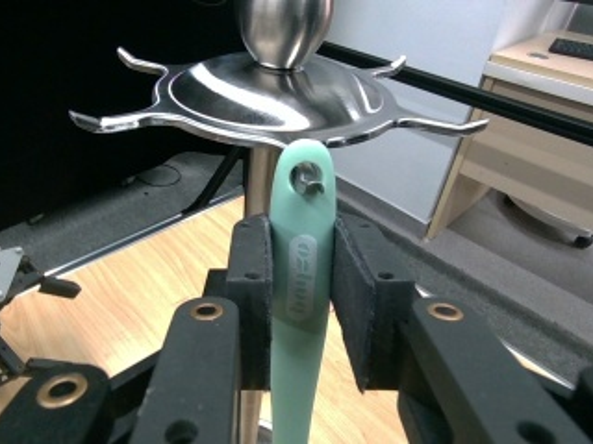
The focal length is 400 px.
Give me the depth of the surface at (304, 265).
4.1 inches.
What is the Euclidean distance between the surface at (304, 265) and the surface at (165, 117)?
2.4 inches.
Distance of the surface at (201, 333) relative to the surface at (65, 73)?
60.8 inches.
how far apart the surface at (582, 317) and the surface at (112, 108)
72.8 inches.
How far is the surface at (112, 108) from where the picture was taken?
58.8 inches.
What distance separates the surface at (582, 317) from the camera?
56.9 inches.
camera to the surface at (201, 333) distance pls
2.5 inches.
